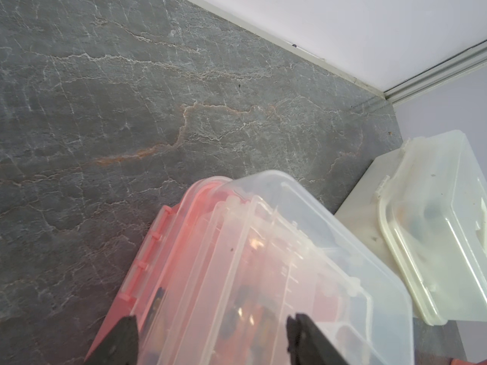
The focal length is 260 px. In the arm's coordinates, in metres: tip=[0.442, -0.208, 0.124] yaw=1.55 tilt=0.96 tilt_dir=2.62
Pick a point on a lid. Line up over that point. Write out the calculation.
Lid: at (436, 214)
Going straight down, the gripper lands at: (118, 307)
Gap right in the picture ≈ 0.280 m
Gap up in the picture ≈ 0.077 m
Picture right, in the arm's axes = (cos(yaw), sin(yaw)) = (cos(1.55), sin(1.55)) = (0.021, 1.000)
Picture up, in the arm's axes = (-sin(yaw), cos(yaw)) = (-1.000, 0.021)
Move = gap right * picture right + gap up * picture up = 0.280 * (0.021, 1.000) + 0.077 * (-1.000, 0.021) = (-0.071, 0.282) m
Target = tip + move = (0.442, -0.208) + (-0.071, 0.282) = (0.371, 0.074) m
Length of the move = sqrt((-0.071)^2 + 0.282^2) = 0.291 m
Lined up before moving (within 0.02 m)? 0.291 >= 0.02, so no
